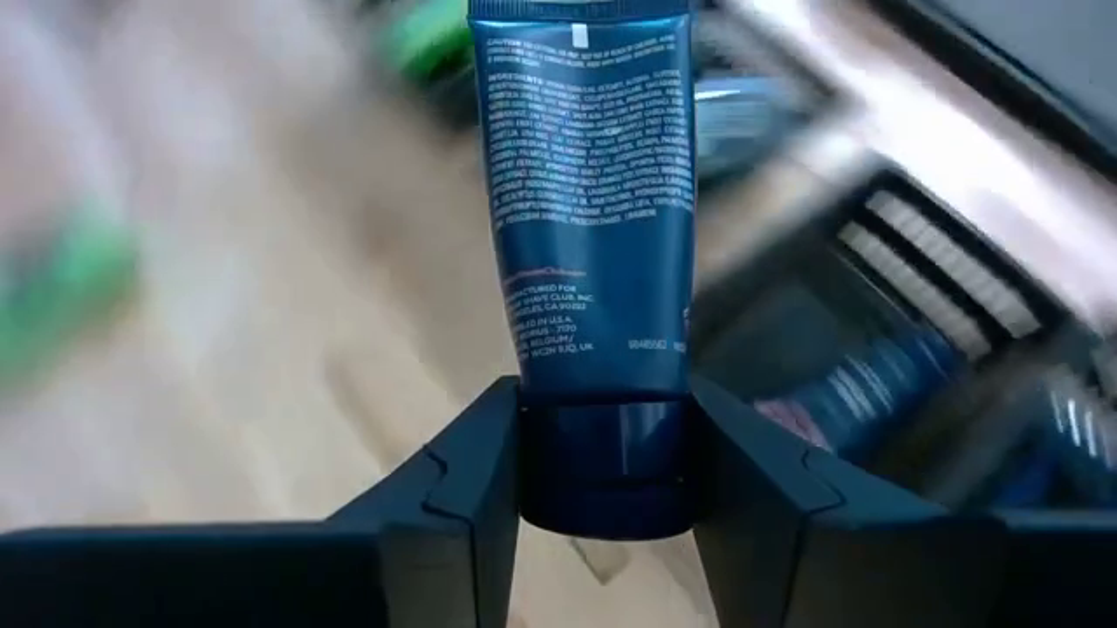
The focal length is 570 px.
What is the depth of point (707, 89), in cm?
32.9
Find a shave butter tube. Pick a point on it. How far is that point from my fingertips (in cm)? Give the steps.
Where the fingertips would meet: pixel (610, 408), depth ≈ 10.9 cm
Shave butter tube: pixel (583, 61), depth ≈ 9.0 cm
Forward = object depth - fingertip depth = 9.0 - 10.9 = -1.9 cm
Right of the fingertips ≈ -0.6 cm
Down from the fingertips ≈ -5.8 cm
Straight-line distance = √(forward² + right² + down²) = √((-1.9)² + (-0.6)² + (-5.8)²) = 6.1 cm
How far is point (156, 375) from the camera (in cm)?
24.2
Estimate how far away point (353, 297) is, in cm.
26.4
